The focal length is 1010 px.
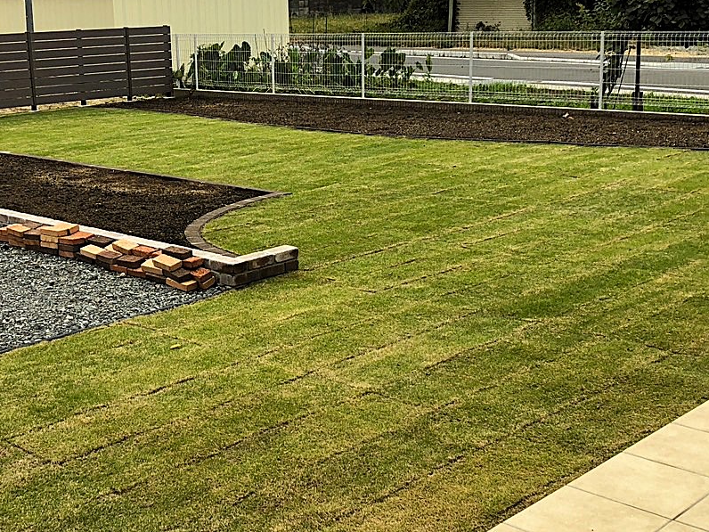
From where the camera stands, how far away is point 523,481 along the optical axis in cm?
411

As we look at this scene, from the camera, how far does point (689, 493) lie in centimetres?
399

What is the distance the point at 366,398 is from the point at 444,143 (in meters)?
9.08

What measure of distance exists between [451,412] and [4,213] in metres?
5.50

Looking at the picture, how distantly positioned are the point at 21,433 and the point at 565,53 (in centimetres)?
1318

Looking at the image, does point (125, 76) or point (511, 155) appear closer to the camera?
point (511, 155)

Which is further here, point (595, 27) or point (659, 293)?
point (595, 27)

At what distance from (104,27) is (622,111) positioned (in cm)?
1243

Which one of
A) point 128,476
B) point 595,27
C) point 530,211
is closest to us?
point 128,476

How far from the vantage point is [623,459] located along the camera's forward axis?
428 cm

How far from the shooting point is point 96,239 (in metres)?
7.88

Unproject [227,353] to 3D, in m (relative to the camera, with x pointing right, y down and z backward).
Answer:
(-0.71, 0.49, -5.60)

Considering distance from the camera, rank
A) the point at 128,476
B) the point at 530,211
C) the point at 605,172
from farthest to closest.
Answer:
the point at 605,172, the point at 530,211, the point at 128,476

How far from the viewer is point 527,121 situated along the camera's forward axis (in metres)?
15.7

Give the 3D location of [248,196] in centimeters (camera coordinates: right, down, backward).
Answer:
(-108, -71, -1019)

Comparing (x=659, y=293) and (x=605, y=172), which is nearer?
(x=659, y=293)

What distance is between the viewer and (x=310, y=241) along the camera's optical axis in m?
8.15

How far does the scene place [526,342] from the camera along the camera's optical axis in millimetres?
5728

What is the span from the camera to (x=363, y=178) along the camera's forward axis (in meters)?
11.1

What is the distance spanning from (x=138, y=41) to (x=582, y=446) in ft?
57.6

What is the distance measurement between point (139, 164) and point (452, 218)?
202 inches

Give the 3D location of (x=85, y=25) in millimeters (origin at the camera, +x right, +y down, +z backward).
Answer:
(-6166, -5543, -22633)

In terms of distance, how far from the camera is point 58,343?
584 centimetres
